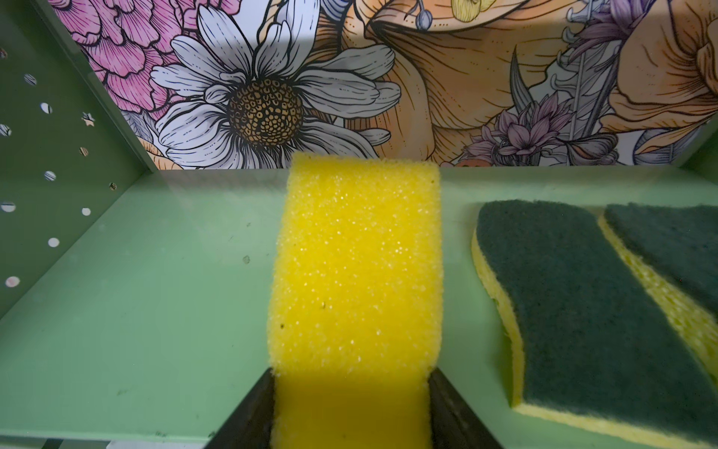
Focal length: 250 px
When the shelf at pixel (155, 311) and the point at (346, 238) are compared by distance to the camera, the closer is the point at (346, 238).
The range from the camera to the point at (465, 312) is 14.1 centimetres.
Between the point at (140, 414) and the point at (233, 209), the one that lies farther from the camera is the point at (233, 209).
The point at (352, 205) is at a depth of 10.5 centimetres.
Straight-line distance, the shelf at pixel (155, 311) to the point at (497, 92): 36.9 centimetres.
